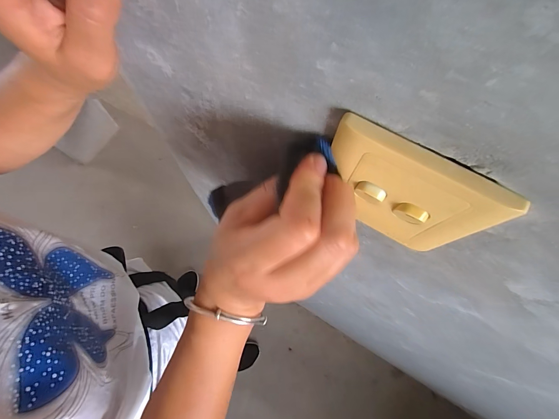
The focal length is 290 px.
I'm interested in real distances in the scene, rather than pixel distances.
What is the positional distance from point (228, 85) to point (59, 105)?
0.141 metres

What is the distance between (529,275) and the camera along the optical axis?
164mm

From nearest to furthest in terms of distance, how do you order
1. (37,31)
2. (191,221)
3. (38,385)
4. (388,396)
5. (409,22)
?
(409,22) → (37,31) → (38,385) → (388,396) → (191,221)

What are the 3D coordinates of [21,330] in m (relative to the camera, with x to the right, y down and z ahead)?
(-0.181, 0.085, 0.203)

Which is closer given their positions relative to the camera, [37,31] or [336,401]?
[37,31]

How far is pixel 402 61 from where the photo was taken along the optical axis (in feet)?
0.326

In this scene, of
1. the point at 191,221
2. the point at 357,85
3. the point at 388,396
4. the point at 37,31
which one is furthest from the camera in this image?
the point at 191,221

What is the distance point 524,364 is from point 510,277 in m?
0.202

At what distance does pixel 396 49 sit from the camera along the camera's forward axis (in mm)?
97

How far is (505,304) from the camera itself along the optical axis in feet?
0.687

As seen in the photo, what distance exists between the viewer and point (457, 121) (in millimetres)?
107

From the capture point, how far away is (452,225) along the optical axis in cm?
15.3

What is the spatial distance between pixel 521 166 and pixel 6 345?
1.000 ft

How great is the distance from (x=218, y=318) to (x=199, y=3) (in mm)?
189

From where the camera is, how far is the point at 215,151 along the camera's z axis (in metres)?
0.275

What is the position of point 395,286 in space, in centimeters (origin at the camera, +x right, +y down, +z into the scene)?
(12.7, 8.5, 32.0)

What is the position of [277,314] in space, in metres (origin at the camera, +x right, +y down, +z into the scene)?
(-0.010, 0.491, 1.362)

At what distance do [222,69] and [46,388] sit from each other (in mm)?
242

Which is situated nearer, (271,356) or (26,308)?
(26,308)

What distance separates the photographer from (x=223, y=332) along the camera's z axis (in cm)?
21.9

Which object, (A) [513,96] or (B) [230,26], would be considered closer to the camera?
(A) [513,96]

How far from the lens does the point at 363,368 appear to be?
4.185ft

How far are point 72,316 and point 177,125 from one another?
0.644ft
